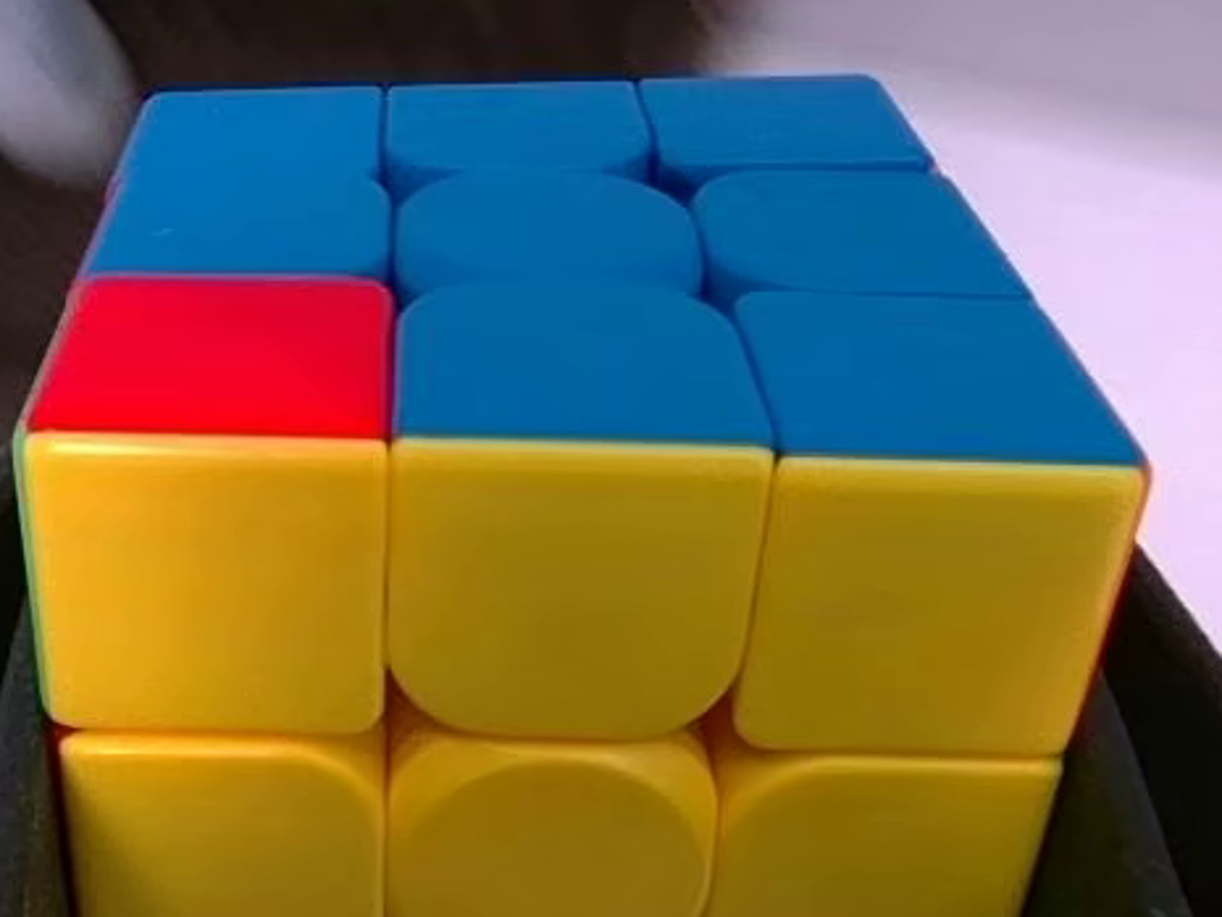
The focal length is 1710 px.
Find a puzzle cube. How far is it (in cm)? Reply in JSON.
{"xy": [576, 447], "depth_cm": 8.6}
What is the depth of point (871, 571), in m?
0.09
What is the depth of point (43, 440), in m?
0.09
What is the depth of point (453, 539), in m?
0.09
